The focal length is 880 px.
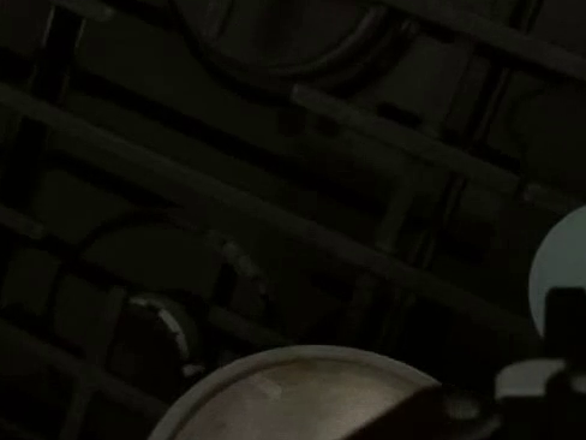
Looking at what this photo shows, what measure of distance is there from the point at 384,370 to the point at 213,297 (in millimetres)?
106

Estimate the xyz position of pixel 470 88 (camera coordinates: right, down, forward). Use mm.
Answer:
(76, -57, 372)

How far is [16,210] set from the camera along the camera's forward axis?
0.467m

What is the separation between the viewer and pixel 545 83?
364 millimetres

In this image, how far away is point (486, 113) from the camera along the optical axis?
0.372 m

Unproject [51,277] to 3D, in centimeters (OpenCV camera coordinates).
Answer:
(-12.0, 2.9, 46.9)

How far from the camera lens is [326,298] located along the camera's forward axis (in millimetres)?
410

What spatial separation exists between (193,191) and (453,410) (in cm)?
32.6

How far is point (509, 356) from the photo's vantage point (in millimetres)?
373

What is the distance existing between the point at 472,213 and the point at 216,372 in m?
0.132

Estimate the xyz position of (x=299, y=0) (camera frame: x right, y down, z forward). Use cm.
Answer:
(0.4, -9.9, 40.4)

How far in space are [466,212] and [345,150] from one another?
6.5 centimetres

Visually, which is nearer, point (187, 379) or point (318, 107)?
point (318, 107)

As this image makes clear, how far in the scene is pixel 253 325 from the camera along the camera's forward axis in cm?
41.3

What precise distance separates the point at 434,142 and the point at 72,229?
8.07 inches

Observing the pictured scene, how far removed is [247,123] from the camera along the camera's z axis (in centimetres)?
42.6

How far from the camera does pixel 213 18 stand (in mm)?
381

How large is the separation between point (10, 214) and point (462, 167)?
24.0cm

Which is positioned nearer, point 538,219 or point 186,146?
point 538,219

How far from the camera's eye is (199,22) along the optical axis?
0.414m
